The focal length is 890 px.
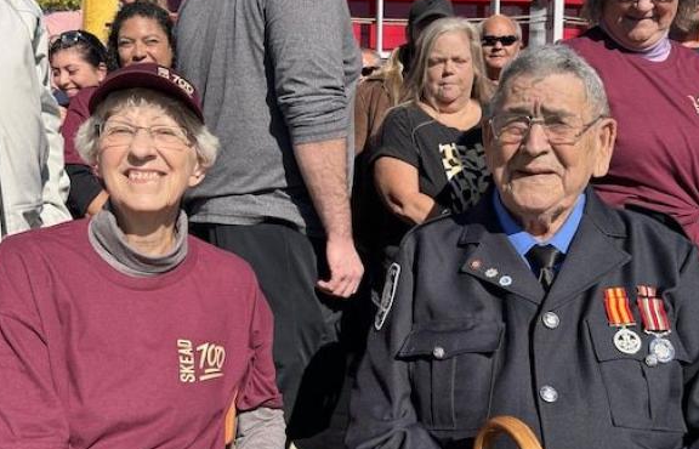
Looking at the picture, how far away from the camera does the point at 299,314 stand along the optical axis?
274 cm

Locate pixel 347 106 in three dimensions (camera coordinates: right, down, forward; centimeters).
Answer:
(-1, -37, 281)

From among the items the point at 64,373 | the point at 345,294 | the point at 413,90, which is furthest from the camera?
the point at 413,90

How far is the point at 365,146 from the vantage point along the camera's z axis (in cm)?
391

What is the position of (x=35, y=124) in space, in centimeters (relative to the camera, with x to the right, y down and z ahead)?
(-88, -28, 251)

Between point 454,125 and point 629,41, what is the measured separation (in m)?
0.80

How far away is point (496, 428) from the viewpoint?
74.3 inches

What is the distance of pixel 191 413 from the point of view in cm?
213

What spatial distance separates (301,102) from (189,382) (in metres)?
0.92

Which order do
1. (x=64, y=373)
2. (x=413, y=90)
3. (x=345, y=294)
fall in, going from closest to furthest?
(x=64, y=373) → (x=345, y=294) → (x=413, y=90)

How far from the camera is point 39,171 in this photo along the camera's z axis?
2.54 metres

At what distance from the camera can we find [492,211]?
2.38 m

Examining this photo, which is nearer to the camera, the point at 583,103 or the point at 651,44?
the point at 583,103

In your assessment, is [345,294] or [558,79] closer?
[558,79]

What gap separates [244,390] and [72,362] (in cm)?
49

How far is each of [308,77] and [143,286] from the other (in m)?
0.84

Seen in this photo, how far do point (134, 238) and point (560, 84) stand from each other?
1142 millimetres

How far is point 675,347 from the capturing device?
2.11m

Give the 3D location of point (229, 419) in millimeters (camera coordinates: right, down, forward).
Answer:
(-300, 488, 2238)

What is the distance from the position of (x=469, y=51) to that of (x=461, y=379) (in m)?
1.89

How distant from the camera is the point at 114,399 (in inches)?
80.1

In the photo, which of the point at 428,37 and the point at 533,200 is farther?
the point at 428,37

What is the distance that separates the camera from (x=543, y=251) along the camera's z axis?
2278 millimetres
